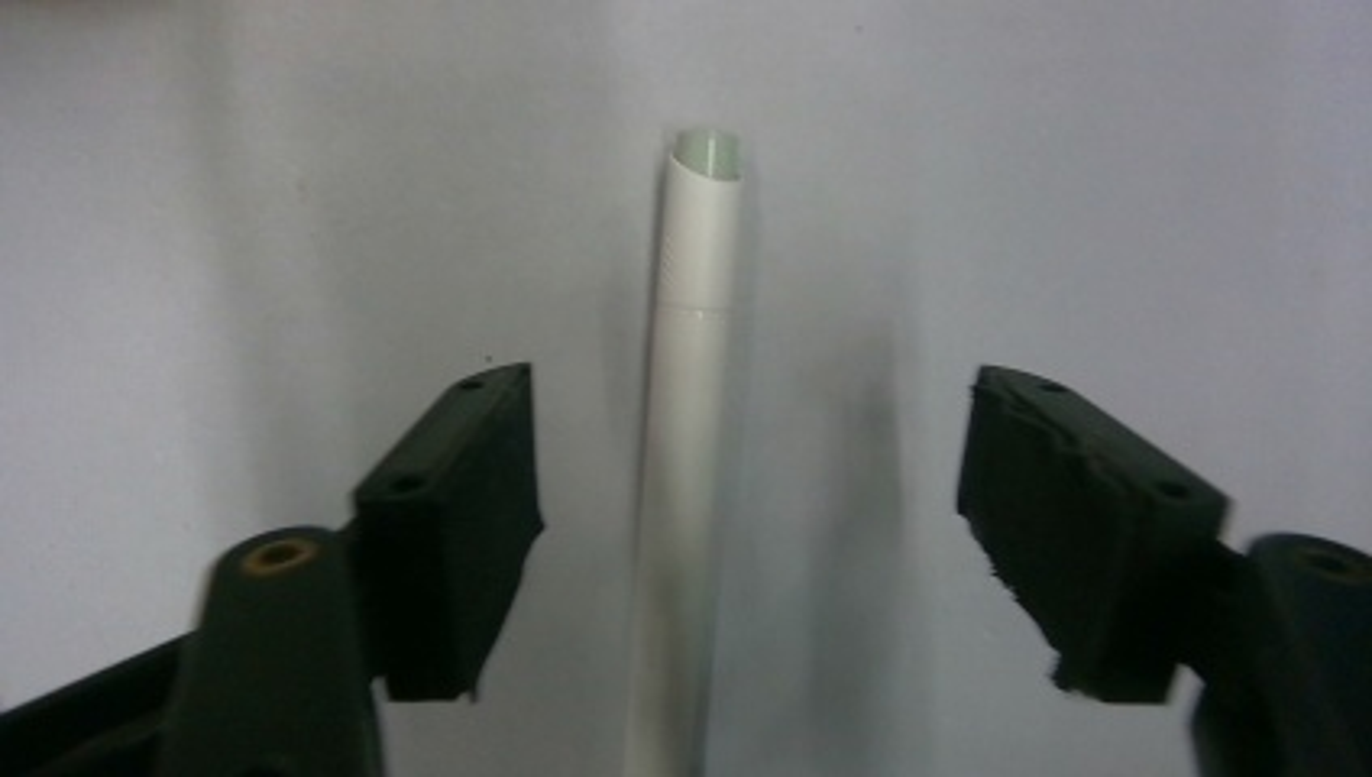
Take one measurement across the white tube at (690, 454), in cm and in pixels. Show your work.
Real span ≈ 1.3 cm
Edge pixels: (646, 451), (720, 456)
Span in the image = √((720 − 646)² + (456 − 451)²) = 74 px
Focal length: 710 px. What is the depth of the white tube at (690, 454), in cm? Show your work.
Depth = focal length × real span ÷ span in the image = 710 × 1.3 ÷ 74 = 12.5 cm
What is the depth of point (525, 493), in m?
0.095
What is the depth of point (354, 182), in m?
0.128
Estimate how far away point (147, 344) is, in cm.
13.4
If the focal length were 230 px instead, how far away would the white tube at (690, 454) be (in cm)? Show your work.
Depth = focal length × real span ÷ span in the image = 230 × 1.3 ÷ 74 = 4.0 cm
